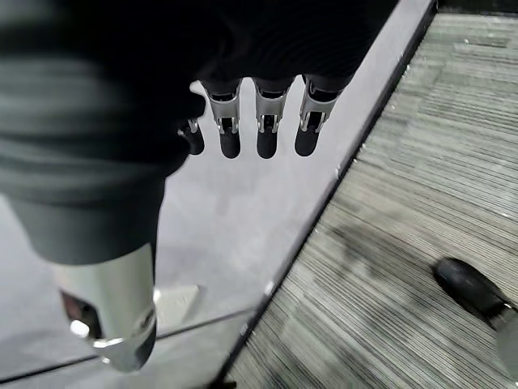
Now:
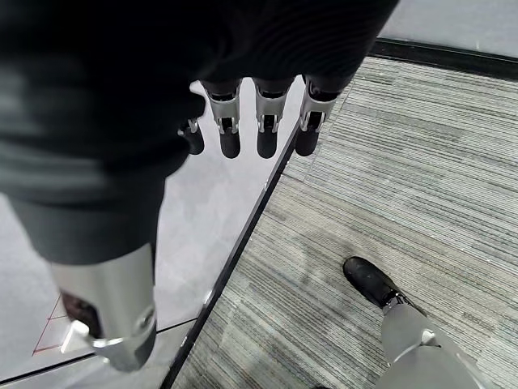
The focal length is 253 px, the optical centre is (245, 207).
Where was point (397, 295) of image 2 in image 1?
[511, 307]
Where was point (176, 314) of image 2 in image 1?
[237, 301]
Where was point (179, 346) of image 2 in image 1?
[239, 333]
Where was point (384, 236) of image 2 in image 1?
[491, 234]
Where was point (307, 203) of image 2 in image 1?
[388, 191]
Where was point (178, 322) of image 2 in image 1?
[239, 310]
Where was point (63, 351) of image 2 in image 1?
hidden
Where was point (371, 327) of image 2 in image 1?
[465, 339]
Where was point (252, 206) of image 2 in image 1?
[318, 195]
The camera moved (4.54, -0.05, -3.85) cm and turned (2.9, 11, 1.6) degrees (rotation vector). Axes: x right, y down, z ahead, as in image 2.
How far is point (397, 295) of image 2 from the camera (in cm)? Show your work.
In image 1: (511, 307)
Lens distortion: too large to triangulate
Depth by eye ≈ 51.9 cm
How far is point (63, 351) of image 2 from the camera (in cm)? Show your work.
In image 1: hidden, so can't triangulate
Depth by eye ≈ 40.5 cm
